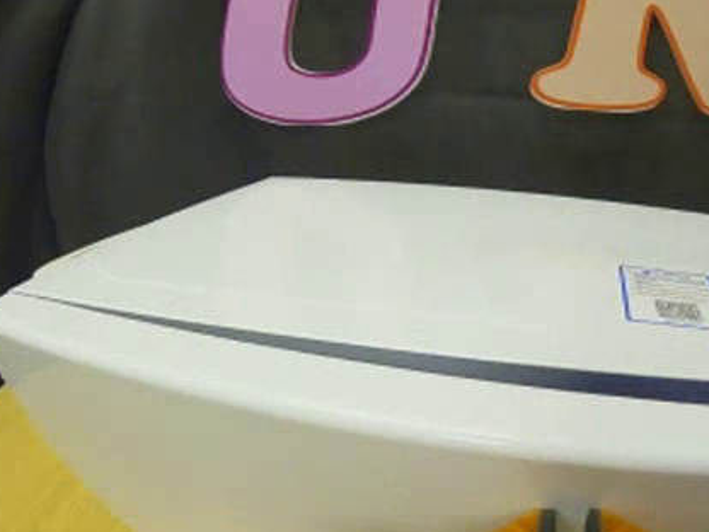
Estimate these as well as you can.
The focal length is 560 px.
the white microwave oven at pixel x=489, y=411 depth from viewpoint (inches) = 5.0
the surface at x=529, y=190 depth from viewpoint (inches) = 19.0
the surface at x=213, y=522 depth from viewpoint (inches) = 8.2
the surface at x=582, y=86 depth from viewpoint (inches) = 16.6
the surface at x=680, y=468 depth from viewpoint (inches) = 4.0
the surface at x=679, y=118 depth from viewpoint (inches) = 15.5
